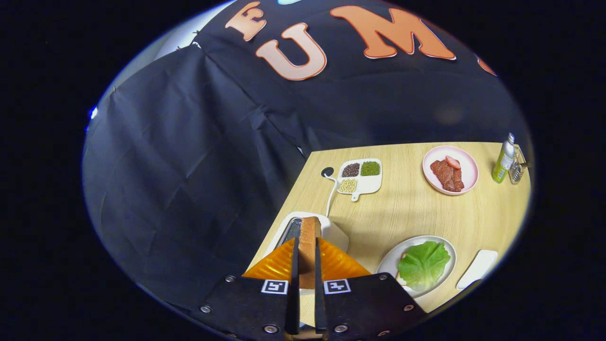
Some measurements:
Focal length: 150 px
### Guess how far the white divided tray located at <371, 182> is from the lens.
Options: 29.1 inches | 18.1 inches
18.1 inches

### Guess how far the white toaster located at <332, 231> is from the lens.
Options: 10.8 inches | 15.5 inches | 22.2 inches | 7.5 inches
10.8 inches

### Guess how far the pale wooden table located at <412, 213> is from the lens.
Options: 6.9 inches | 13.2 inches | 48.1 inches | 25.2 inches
13.2 inches

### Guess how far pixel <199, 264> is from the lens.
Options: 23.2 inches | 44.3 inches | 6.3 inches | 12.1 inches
23.2 inches

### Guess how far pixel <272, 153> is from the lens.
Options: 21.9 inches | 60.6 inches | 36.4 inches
36.4 inches

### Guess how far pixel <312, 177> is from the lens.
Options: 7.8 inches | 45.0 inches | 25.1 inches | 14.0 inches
25.1 inches

